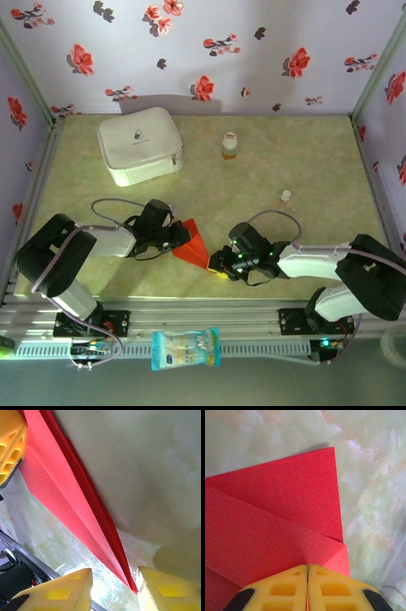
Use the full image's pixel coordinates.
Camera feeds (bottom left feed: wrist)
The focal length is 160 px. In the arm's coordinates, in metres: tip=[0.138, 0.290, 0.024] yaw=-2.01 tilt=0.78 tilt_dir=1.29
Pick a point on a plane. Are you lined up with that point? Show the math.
Plane: pixel (72, 502)
Spot straight below the gripper: (121, 568)
Offset right in the image ≈ -0.044 m
Offset up in the image ≈ 0.029 m
Image right, in the arm's axes = (cos(yaw), sin(yaw)) = (cos(-2.01), sin(-2.01)) = (-0.425, -0.905)
Image up, in the arm's axes = (-sin(yaw), cos(yaw)) = (0.905, -0.425)
Move = offset right * image right + offset up * image up = -0.044 * (-0.425, -0.905) + 0.029 * (0.905, -0.425) = (0.045, 0.027) m
Goal = tip + move = (0.138, 0.290) + (0.045, 0.027) = (0.183, 0.317) m
Distance to move = sqrt(0.045^2 + 0.027^2) = 0.052 m
Lined up (within 0.02 m)? 0.052 >= 0.02, so no
